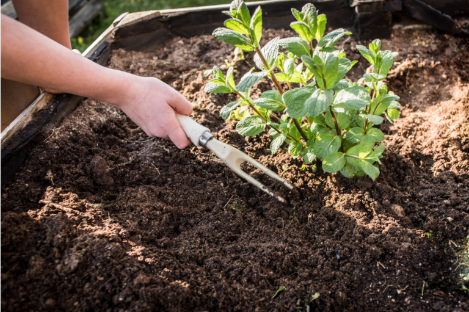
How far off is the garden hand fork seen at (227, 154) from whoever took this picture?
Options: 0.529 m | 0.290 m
0.529 m
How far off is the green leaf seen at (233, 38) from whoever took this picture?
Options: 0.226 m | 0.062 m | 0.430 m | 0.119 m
0.430 m
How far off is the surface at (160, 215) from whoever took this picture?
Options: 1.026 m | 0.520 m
0.520 m
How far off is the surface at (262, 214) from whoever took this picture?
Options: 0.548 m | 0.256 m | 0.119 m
0.548 m
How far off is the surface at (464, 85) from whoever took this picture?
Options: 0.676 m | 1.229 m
0.676 m
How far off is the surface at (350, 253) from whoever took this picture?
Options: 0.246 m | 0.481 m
0.481 m
